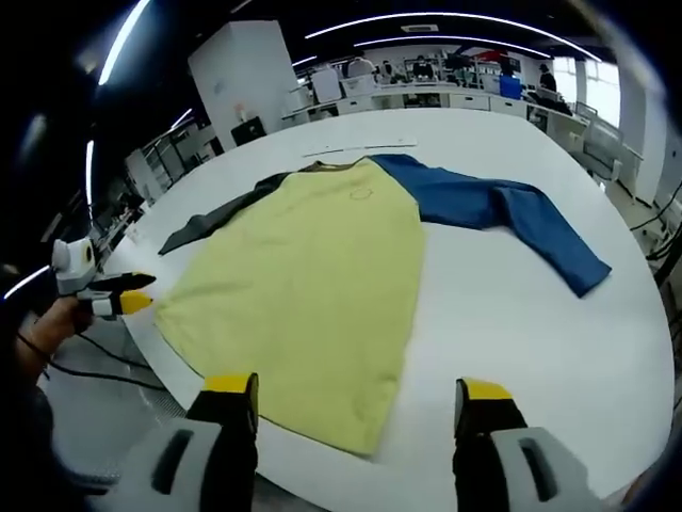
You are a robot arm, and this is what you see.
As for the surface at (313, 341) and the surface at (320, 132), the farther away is the surface at (320, 132).
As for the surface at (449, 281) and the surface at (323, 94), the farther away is the surface at (323, 94).
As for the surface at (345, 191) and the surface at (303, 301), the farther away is the surface at (345, 191).
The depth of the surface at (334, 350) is 16.6 cm.
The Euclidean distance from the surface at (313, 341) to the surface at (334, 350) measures 1.9 cm.
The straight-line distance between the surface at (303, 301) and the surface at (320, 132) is 74.3 cm.
